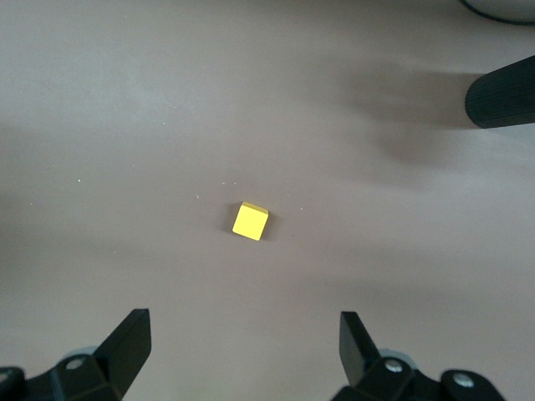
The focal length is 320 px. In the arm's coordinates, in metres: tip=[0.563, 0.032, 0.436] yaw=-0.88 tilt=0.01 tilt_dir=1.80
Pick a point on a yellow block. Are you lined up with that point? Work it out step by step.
Yellow block: at (252, 219)
Where the gripper would land: (262, 209)
Error right in the image: about -0.019 m
Error up in the image: about -0.015 m
Image right, in the arm's axes = (cos(yaw), sin(yaw)) = (cos(-0.88), sin(-0.88)) = (0.637, -0.771)
Image up, in the arm's axes = (-sin(yaw), cos(yaw)) = (0.771, 0.637)
Move = error right * image right + error up * image up = -0.019 * (0.637, -0.771) + (-0.015) * (0.771, 0.637) = (-0.024, 0.005) m
Target = tip + move = (0.563, 0.032) + (-0.024, 0.005) = (0.539, 0.037) m
Length of the move = sqrt((-0.024)^2 + 0.005^2) = 0.025 m
Lined up (within 0.02 m)? 0.025 >= 0.02, so no
